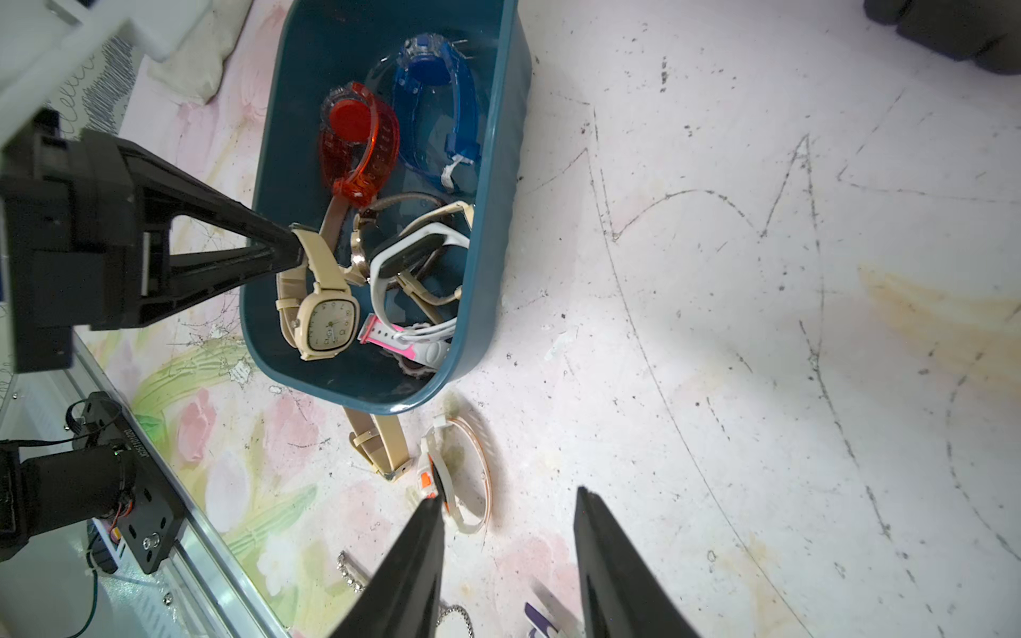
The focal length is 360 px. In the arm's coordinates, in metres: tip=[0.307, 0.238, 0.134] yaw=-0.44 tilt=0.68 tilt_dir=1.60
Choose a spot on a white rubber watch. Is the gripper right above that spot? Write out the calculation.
White rubber watch: at (376, 272)
Where the gripper would land: (579, 434)
Error right in the image: about -0.103 m
Error up in the image: about 0.084 m
Image right, in the arm's axes = (cos(yaw), sin(yaw)) = (cos(-0.44), sin(-0.44)) = (0.905, -0.426)
Image up, in the arm's axes = (-sin(yaw), cos(yaw)) = (0.426, 0.905)
Move = error right * image right + error up * image up = -0.103 * (0.905, -0.426) + 0.084 * (0.426, 0.905) = (-0.057, 0.120) m
New position = tip + move = (0.307, 0.238) + (-0.057, 0.120) = (0.250, 0.358) m
Length of the move = sqrt((-0.057)^2 + 0.120^2) = 0.133 m
Lined up (within 0.02 m)? 0.133 >= 0.02, so no
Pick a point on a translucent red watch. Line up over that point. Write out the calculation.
Translucent red watch: at (354, 118)
Where the gripper would land: (579, 434)
Error right in the image: about -0.144 m
Error up in the image: about 0.194 m
Image right, in the arm's axes = (cos(yaw), sin(yaw)) = (cos(-0.44), sin(-0.44)) = (0.905, -0.426)
Image up, in the arm's axes = (-sin(yaw), cos(yaw)) = (0.426, 0.905)
Move = error right * image right + error up * image up = -0.144 * (0.905, -0.426) + 0.194 * (0.426, 0.905) = (-0.048, 0.237) m
New position = tip + move = (0.307, 0.238) + (-0.048, 0.237) = (0.259, 0.475) m
Length of the move = sqrt((-0.048)^2 + 0.237^2) = 0.242 m
Already lined up (within 0.02 m)? 0.242 >= 0.02, so no
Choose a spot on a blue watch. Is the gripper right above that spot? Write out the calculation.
Blue watch: at (426, 59)
Where the gripper would land: (579, 434)
Error right in the image: about -0.084 m
Error up in the image: about 0.213 m
Image right, in the arm's axes = (cos(yaw), sin(yaw)) = (cos(-0.44), sin(-0.44)) = (0.905, -0.426)
Image up, in the arm's axes = (-sin(yaw), cos(yaw)) = (0.426, 0.905)
Move = error right * image right + error up * image up = -0.084 * (0.905, -0.426) + 0.213 * (0.426, 0.905) = (0.015, 0.229) m
New position = tip + move = (0.307, 0.238) + (0.015, 0.229) = (0.322, 0.467) m
Length of the move = sqrt(0.015^2 + 0.229^2) = 0.229 m
Lined up (within 0.02 m)? 0.229 >= 0.02, so no
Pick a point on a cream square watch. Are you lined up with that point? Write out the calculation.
Cream square watch: at (325, 322)
Where the gripper would land: (579, 434)
Error right in the image: about -0.127 m
Error up in the image: about 0.057 m
Image right, in the arm's axes = (cos(yaw), sin(yaw)) = (cos(-0.44), sin(-0.44)) = (0.905, -0.426)
Image up, in the arm's axes = (-sin(yaw), cos(yaw)) = (0.426, 0.905)
Move = error right * image right + error up * image up = -0.127 * (0.905, -0.426) + 0.057 * (0.426, 0.905) = (-0.091, 0.106) m
New position = tip + move = (0.307, 0.238) + (-0.091, 0.106) = (0.216, 0.344) m
Length of the move = sqrt((-0.091)^2 + 0.106^2) = 0.140 m
Lined up (within 0.02 m)? 0.140 >= 0.02, so no
